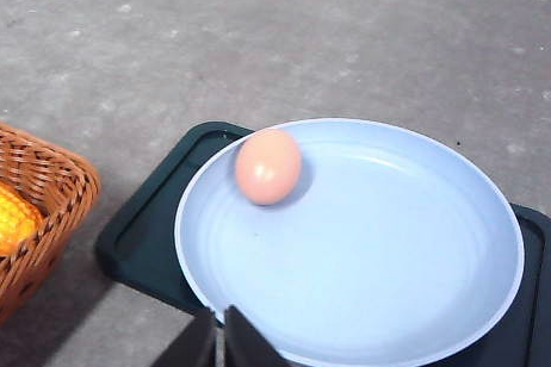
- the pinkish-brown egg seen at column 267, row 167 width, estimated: 4.3 cm
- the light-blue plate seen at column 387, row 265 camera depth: 32.7 cm
